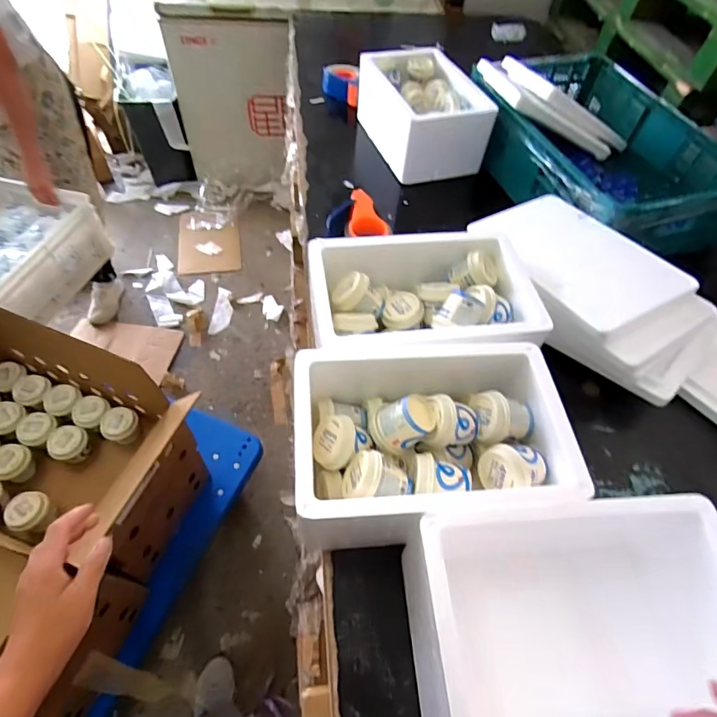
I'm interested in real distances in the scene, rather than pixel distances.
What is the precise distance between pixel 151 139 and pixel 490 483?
2.124 m

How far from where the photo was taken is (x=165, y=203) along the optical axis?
7.079 ft

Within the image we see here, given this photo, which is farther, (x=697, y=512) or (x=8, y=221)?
(x=8, y=221)

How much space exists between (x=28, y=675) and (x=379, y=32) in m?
1.949

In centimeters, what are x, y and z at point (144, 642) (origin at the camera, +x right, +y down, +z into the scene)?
(-48.1, 64.0, 100.6)

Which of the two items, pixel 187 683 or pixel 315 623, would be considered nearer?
pixel 315 623

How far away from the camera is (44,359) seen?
950mm

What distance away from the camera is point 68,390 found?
3.135 ft

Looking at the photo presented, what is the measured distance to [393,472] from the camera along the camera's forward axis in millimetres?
540

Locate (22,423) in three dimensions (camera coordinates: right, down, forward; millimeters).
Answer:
(-677, 131, 900)

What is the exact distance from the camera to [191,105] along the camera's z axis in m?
1.917

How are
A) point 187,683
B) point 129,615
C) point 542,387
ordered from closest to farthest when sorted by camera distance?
point 542,387 < point 129,615 < point 187,683

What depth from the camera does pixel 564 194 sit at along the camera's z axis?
3.020ft

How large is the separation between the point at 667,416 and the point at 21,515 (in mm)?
1130

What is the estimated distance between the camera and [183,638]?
1.195 meters

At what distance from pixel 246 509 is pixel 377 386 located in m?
0.898

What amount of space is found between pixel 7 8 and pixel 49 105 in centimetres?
22.2

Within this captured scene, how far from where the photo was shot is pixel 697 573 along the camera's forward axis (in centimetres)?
49.2

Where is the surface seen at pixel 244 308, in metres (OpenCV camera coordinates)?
(-0.472, -0.205, 1.845)

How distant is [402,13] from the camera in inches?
68.19

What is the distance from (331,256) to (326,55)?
3.514ft

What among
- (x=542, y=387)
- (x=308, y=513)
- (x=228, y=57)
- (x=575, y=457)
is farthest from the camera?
(x=228, y=57)

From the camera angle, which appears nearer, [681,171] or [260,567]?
[681,171]
